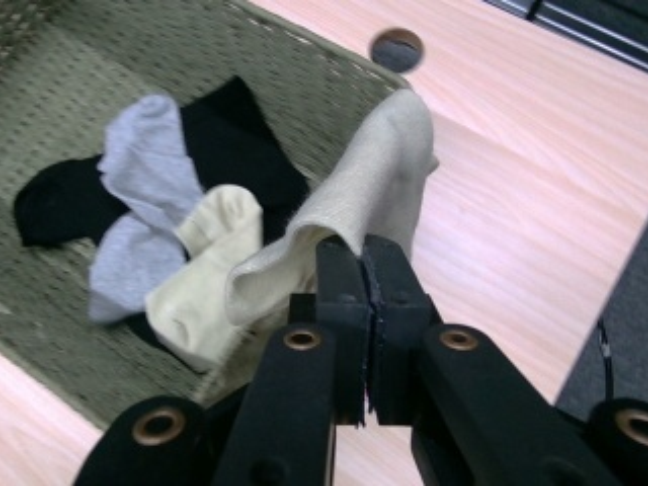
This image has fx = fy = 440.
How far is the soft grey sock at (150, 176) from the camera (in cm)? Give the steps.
Actual span ≈ 18.3 cm
Edge pixels: (138, 310), (158, 96)
Span in pixels = √((158 - 138)² + (310 - 96)²) = 215 px
Depth = focal length · actual span / span in pixels = 440 · 18.3 / 215 = 37.5 cm
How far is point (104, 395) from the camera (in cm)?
26.5
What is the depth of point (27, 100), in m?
0.416
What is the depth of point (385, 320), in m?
0.078
